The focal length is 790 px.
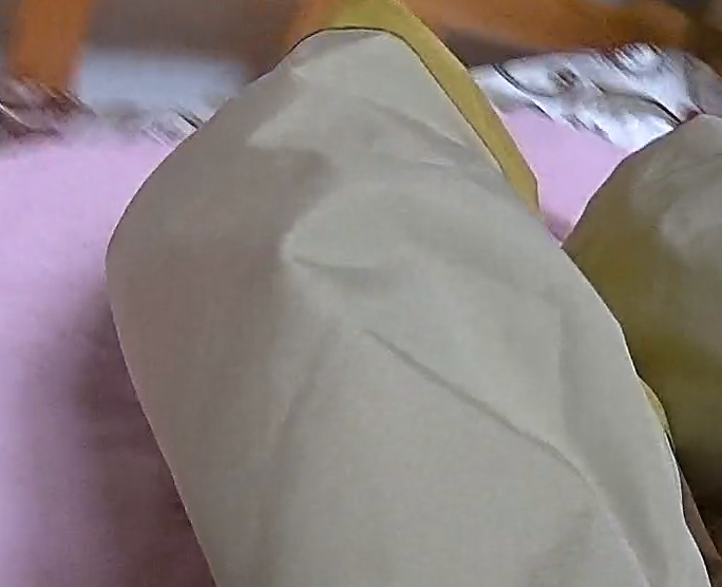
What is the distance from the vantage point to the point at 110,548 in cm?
25.4

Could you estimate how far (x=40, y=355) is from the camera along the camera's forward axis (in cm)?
30.8

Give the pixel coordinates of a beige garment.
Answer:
(412, 401)

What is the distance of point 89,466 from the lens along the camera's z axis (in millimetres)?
279

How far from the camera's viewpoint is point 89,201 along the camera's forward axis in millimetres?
399

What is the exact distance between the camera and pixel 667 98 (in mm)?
525

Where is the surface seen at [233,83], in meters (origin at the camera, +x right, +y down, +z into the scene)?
(-0.095, -0.153, 0.556)

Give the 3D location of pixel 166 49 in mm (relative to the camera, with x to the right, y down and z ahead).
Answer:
(-140, -174, 527)

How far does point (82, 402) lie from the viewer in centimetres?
29.9

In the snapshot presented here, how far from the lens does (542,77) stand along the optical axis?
1.796 feet

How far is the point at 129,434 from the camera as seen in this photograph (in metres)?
0.294
